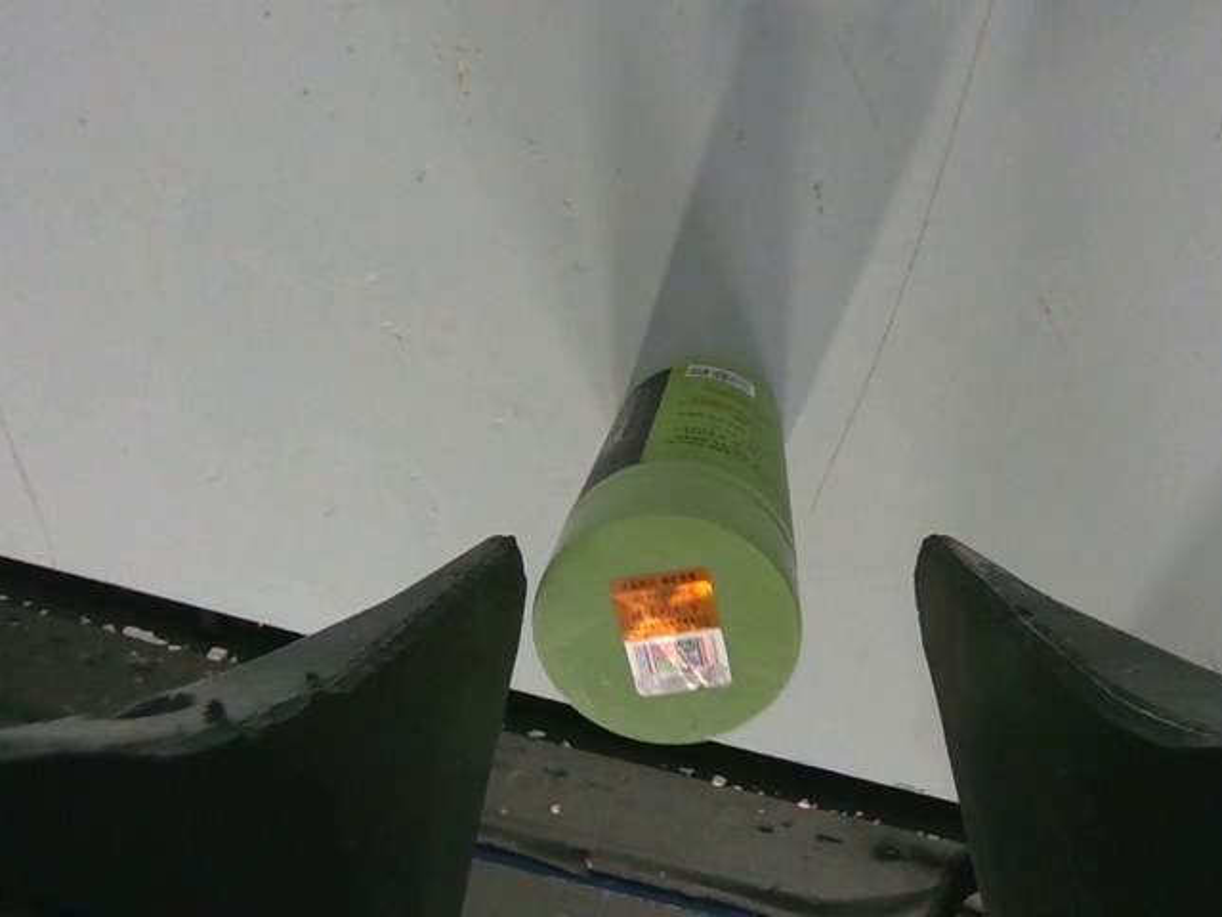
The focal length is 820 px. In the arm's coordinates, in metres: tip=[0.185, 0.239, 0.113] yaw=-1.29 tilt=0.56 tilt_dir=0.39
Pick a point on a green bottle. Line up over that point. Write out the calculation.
Green bottle: pixel (667, 606)
Where the gripper would land: (719, 556)
Gap right in the image ≈ -0.009 m
Gap up in the image ≈ -0.008 m
Image right, in the arm's axes = (cos(yaw), sin(yaw)) = (cos(-1.29), sin(-1.29)) = (0.277, -0.961)
Image up, in the arm's axes = (-sin(yaw), cos(yaw)) = (0.961, 0.277)
Move = gap right * image right + gap up * image up = -0.009 * (0.277, -0.961) + (-0.008) * (0.961, 0.277) = (-0.010, 0.006) m
New position = tip + move = (0.185, 0.239) + (-0.010, 0.006) = (0.175, 0.245) m
Length of the move = sqrt((-0.010)^2 + 0.006^2) = 0.012 m
Lined up before the move (within 0.02 m)? 0.012 < 0.02, so yes
